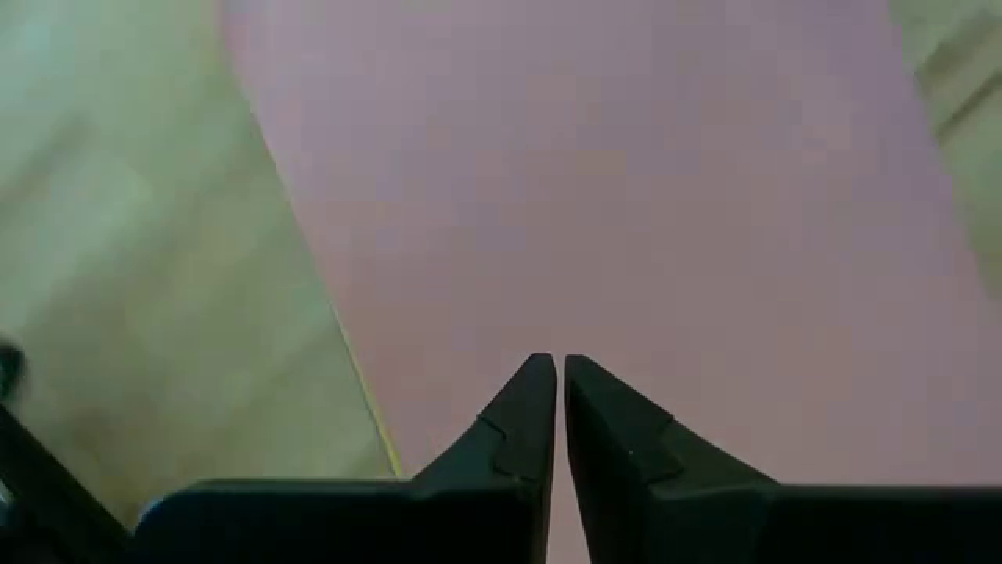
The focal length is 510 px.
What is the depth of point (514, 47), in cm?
19.2
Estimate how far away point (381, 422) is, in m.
0.20
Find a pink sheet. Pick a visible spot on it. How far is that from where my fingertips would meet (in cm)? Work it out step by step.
Where the fingertips would meet: at (552, 375), depth: about 11.0 cm
Pink sheet: at (623, 180), depth: about 19.6 cm
Ahead = object depth - fingertip depth = 19.6 - 11.0 = 8.6 cm
Right of the fingertips: about 3.6 cm
Down from the fingertips: about -6.0 cm
Total distance = sqrt(ahead^2 + right^2 + down^2) = sqrt(8.6^2 + 3.6^2 + (-6.0)^2) = 11.1 cm
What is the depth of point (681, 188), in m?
0.20
